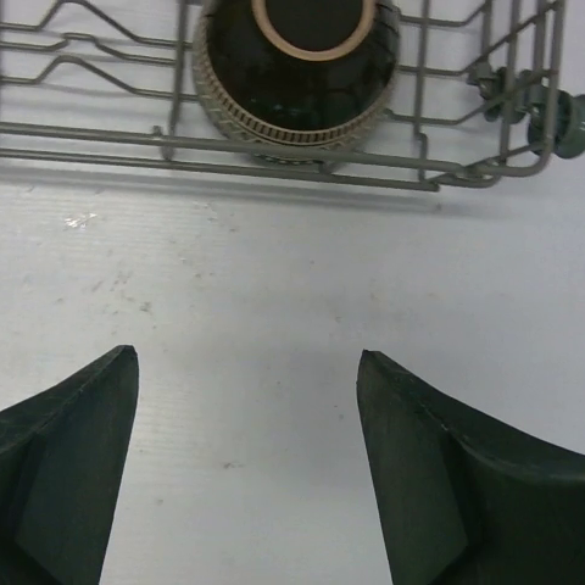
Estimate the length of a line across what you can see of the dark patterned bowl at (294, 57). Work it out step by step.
Real span ≈ 9.9 cm
Edges: (194, 74), (394, 74)
Span in the image = 394 − 194 = 200 px
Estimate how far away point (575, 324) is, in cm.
33.3
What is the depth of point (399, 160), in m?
0.276
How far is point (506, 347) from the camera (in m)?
0.329
